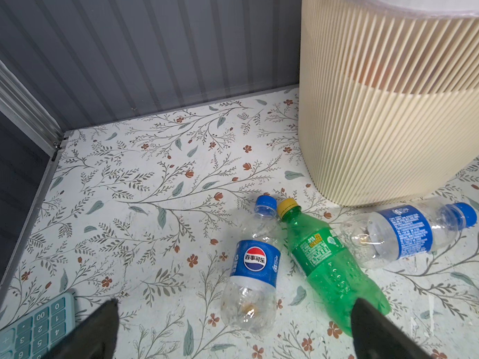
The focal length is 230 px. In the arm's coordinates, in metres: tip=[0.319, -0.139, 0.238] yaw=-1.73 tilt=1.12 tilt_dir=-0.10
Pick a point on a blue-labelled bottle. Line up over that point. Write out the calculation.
Blue-labelled bottle: pixel (248, 298)
Spot straight below the gripper: (256, 351)
Gap right in the image ≈ -0.004 m
Gap up in the image ≈ 0.041 m
Image right, in the arm's axes = (cos(yaw), sin(yaw)) = (cos(-1.73), sin(-1.73)) = (-0.159, -0.987)
Image up, in the arm's axes = (-sin(yaw), cos(yaw)) = (0.987, -0.159)
Move = gap right × image right + gap up × image up = -0.004 × (-0.159, -0.987) + 0.041 × (0.987, -0.159) = (0.041, -0.003) m
Goal = tip + move = (0.319, -0.139) + (0.041, -0.003) = (0.360, -0.142) m
Distance to move = √(0.041² + (-0.003)²) = 0.041 m
Lined up before moving (within 0.02 m)? 0.041 ≥ 0.02, so no
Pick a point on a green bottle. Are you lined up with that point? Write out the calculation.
Green bottle: pixel (336, 277)
Spot straight below the gripper: (256, 351)
Gap right in the image ≈ 0.092 m
Gap up in the image ≈ 0.057 m
Image right, in the arm's axes = (cos(yaw), sin(yaw)) = (cos(-1.73), sin(-1.73)) = (-0.159, -0.987)
Image up, in the arm's axes = (-sin(yaw), cos(yaw)) = (0.987, -0.159)
Move = gap right × image right + gap up × image up = 0.092 × (-0.159, -0.987) + 0.057 × (0.987, -0.159) = (0.042, -0.100) m
Goal = tip + move = (0.319, -0.139) + (0.042, -0.100) = (0.361, -0.239) m
Distance to move = √(0.042² + (-0.100)²) = 0.108 m
Lined up (within 0.02 m)? 0.108 ≥ 0.02, so no
